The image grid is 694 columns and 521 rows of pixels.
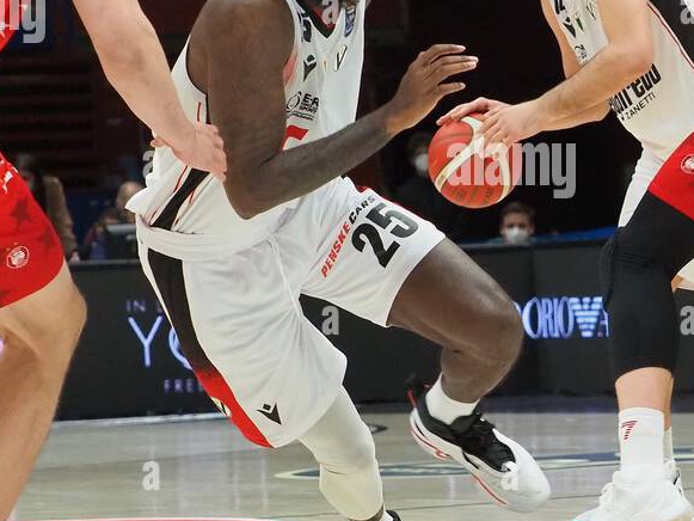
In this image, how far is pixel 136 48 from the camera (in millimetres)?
4235

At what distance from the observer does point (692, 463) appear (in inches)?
363

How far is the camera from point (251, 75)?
15.9ft

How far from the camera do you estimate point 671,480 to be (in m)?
5.90

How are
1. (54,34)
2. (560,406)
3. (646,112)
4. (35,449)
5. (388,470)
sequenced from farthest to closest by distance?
(54,34) → (560,406) → (388,470) → (646,112) → (35,449)

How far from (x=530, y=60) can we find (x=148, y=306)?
9387 mm

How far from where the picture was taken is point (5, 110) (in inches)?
844

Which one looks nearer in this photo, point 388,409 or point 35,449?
point 35,449

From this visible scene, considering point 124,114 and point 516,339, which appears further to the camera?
point 124,114

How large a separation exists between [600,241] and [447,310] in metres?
9.78

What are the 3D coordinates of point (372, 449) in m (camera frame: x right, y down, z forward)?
(0.06, 0.45, 5.17)

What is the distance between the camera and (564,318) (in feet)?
50.3

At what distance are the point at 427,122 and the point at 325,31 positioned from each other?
1715 centimetres

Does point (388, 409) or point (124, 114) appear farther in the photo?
point (124, 114)

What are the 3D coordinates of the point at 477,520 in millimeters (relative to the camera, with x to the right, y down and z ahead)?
(433, 864, 7243)

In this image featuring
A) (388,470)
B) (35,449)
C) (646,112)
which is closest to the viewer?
(35,449)

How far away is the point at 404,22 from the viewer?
70.7 feet

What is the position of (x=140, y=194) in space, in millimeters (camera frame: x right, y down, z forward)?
(-492, -159, 5245)

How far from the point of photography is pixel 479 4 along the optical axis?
22978 mm

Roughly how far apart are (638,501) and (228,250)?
118cm

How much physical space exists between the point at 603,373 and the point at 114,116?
27.1 ft

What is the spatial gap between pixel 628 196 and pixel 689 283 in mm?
339

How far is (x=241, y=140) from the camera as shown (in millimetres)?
4804
